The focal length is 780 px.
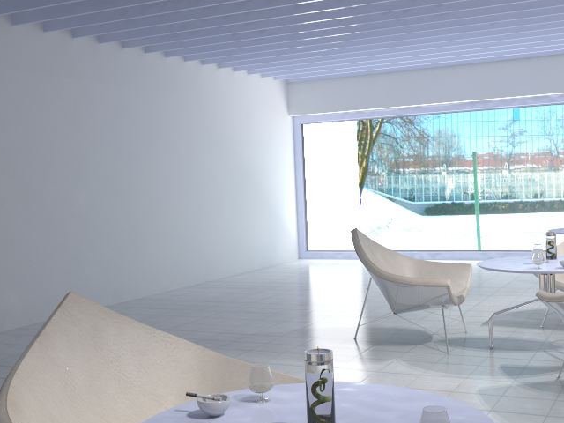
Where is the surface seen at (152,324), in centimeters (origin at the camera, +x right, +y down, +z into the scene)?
(-104, 90, 624)

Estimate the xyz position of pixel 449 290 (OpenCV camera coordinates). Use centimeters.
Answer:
(101, 47, 467)

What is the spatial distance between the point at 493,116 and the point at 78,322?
9.64 metres

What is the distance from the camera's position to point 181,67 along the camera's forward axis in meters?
8.55

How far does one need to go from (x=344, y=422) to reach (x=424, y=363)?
2862mm

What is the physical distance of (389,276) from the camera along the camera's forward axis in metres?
4.78

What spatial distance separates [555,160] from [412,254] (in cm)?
256

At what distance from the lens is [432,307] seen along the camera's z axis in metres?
4.89

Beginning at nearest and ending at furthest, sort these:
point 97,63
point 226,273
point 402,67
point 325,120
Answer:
point 97,63 → point 226,273 → point 402,67 → point 325,120

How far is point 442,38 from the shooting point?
313 inches

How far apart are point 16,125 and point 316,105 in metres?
4.99

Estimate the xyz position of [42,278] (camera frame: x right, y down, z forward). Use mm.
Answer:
(-2025, 571, 6652)

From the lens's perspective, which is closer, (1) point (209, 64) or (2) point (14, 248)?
(2) point (14, 248)

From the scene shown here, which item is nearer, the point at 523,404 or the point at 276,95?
the point at 523,404

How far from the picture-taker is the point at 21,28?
651 centimetres

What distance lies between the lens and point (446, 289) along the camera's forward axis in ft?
15.3

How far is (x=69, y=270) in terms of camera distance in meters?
6.93

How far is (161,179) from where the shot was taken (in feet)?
26.8

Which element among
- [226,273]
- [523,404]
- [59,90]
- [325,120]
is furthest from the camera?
[325,120]

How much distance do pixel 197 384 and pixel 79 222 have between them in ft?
15.5

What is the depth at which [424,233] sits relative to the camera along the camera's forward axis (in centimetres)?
1183

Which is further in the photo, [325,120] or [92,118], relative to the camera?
[325,120]

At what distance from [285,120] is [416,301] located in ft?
20.3
